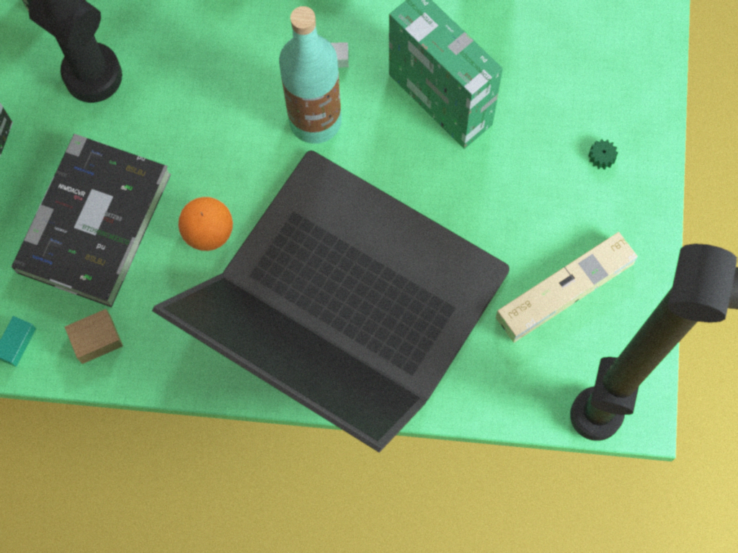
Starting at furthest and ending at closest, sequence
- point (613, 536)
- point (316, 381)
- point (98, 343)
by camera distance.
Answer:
1. point (613, 536)
2. point (98, 343)
3. point (316, 381)

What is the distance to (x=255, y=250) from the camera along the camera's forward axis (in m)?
1.877

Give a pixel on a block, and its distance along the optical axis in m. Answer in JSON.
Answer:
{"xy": [341, 54], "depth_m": 1.950}

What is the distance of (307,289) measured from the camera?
1858 millimetres

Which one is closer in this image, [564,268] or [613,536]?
[564,268]

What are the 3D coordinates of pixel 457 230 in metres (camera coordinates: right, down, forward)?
(0.123, -0.064, 1.895)

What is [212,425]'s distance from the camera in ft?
8.865

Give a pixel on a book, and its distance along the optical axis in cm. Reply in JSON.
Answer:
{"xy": [91, 220], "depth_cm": 187.3}

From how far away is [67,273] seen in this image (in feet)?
6.071

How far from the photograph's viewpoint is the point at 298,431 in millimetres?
2696

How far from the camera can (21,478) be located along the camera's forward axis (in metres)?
2.675

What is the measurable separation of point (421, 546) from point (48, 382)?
1.024 m

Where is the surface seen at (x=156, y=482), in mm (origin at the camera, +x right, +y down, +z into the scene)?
(-415, 403, 2669)

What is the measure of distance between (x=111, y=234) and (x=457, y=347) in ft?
1.629

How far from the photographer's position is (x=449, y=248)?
1.875m

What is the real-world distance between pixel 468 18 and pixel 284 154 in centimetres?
34.1

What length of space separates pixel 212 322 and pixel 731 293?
707mm

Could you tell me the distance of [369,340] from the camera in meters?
1.836

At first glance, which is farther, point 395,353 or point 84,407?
point 84,407
